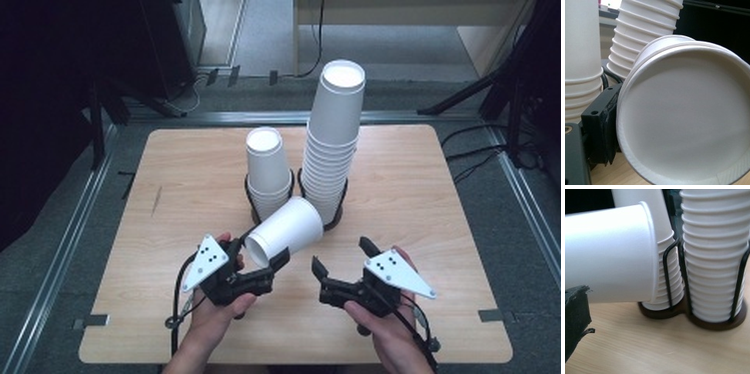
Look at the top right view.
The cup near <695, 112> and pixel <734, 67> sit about 0.026 meters from each other.
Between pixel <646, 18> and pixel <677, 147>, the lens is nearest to pixel <677, 147>.
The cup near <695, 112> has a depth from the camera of 0.076 meters.
